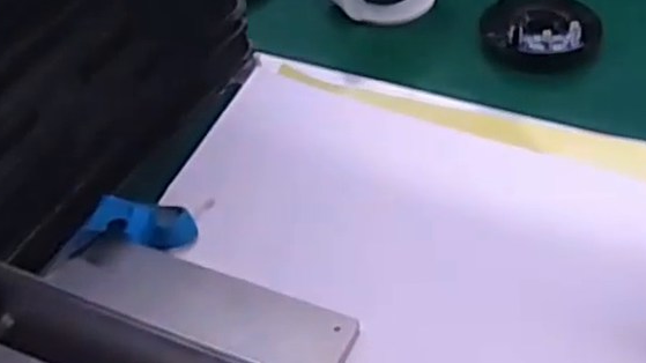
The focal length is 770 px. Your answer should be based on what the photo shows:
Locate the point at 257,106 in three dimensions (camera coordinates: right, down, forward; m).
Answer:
(-0.048, -0.058, 0.596)

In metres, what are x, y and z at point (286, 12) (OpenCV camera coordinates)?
(-0.032, -0.154, 0.700)

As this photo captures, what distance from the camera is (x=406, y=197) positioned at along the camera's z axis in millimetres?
544

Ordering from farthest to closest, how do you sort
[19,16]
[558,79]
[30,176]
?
1. [558,79]
2. [30,176]
3. [19,16]

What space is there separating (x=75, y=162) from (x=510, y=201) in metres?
0.291

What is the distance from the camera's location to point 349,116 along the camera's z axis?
1.918 ft

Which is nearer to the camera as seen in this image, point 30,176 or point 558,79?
point 30,176

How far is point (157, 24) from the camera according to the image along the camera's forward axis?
0.565m

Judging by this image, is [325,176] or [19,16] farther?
[325,176]

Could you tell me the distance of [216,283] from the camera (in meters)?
0.501

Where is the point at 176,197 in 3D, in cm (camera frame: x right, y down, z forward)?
(-9.8, 0.9, 55.4)

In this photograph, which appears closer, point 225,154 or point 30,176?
point 30,176

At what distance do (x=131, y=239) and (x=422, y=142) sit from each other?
208 millimetres

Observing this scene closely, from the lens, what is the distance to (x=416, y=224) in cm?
53.1

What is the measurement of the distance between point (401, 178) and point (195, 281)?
155mm

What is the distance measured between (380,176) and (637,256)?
185 millimetres

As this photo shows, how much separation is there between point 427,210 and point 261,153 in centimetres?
12.9

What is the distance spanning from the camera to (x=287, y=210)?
1.792 ft

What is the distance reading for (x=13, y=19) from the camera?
0.445 meters

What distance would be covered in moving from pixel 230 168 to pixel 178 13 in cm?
12.1

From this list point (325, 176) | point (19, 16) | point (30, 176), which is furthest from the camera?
point (325, 176)

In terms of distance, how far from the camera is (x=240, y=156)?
57.2 centimetres

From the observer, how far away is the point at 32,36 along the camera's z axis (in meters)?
0.464
